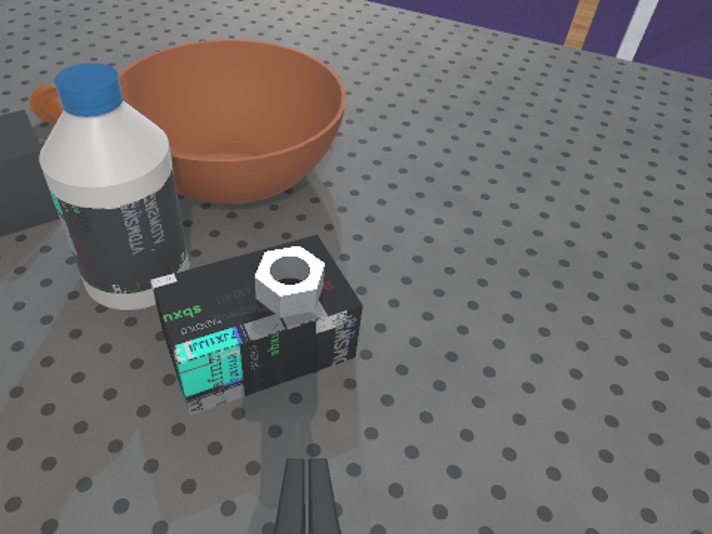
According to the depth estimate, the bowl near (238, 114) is 486 mm from the camera.
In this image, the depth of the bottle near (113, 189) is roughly 288 mm.
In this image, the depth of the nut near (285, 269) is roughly 311 mm.
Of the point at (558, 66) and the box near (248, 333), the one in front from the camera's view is the box near (248, 333).
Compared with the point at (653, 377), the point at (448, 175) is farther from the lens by 124 mm.
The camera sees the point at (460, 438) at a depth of 313 mm.
